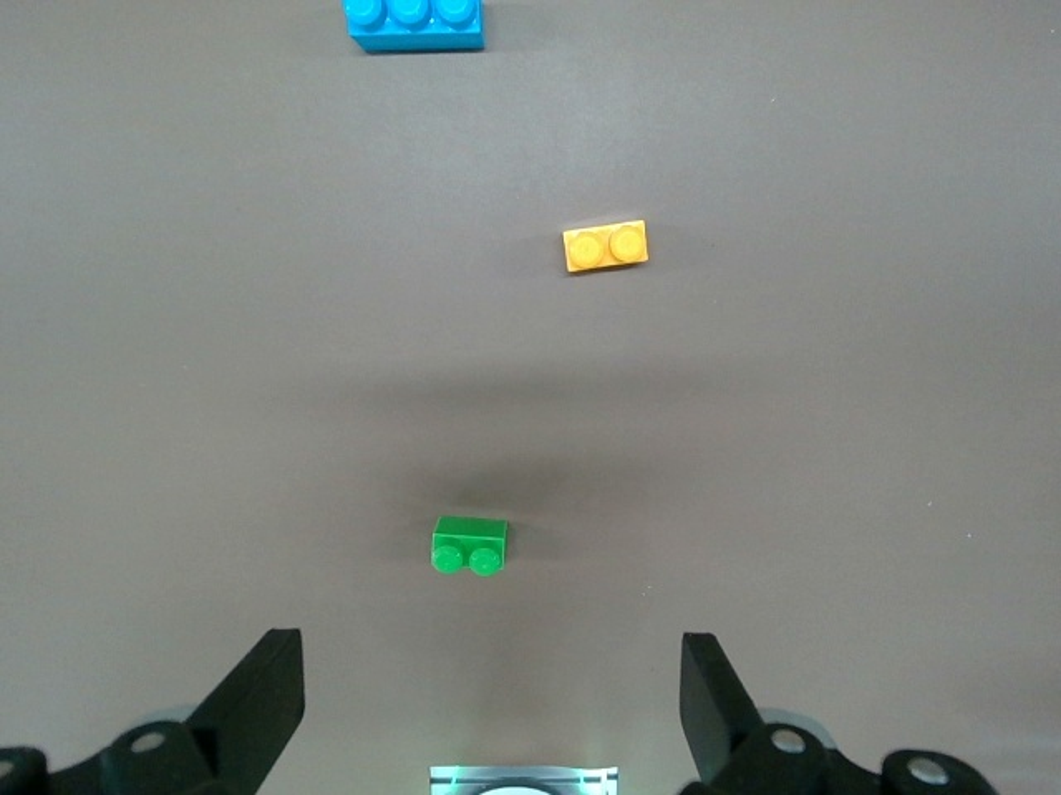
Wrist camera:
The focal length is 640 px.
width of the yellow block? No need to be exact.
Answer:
3 centimetres.
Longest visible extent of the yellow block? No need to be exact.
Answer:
6 centimetres.
